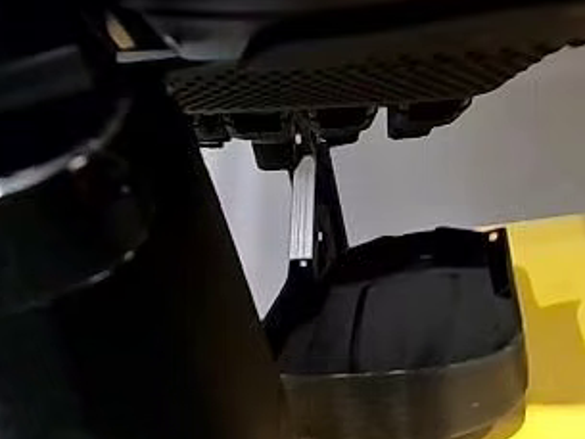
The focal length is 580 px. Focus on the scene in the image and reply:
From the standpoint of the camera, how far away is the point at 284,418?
0.280 ft

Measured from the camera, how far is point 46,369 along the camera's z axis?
0.061 m

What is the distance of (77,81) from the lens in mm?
60

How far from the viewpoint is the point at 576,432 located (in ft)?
0.828

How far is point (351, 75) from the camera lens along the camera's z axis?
7.7 centimetres

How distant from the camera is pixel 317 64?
71 millimetres

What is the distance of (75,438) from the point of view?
0.064m

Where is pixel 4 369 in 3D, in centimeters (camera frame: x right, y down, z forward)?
(-3.1, 1.6, 6.1)

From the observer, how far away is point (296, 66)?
7.1cm

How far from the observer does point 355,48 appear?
2.62 inches

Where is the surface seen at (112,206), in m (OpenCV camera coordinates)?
(-0.019, -0.001, 0.059)

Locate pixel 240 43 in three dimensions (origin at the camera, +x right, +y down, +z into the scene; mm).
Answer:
(-6, -19, 62)
